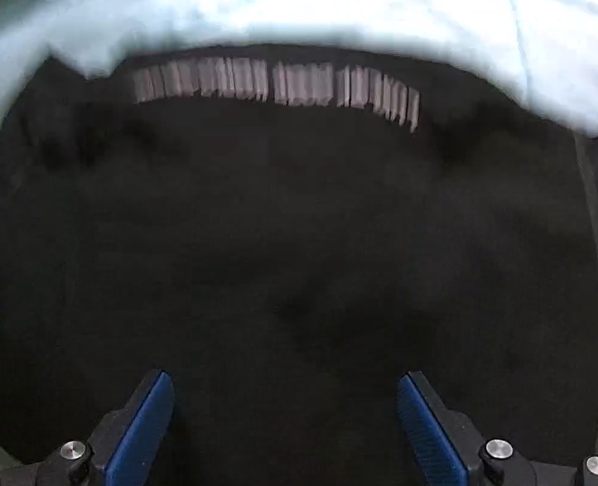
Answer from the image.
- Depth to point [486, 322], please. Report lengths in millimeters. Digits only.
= 178
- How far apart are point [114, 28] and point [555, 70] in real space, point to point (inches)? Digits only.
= 18.7
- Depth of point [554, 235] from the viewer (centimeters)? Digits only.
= 19.1
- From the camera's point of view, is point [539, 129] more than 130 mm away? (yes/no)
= Yes.
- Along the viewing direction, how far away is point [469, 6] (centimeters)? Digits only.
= 28.8
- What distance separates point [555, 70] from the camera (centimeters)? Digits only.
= 24.7
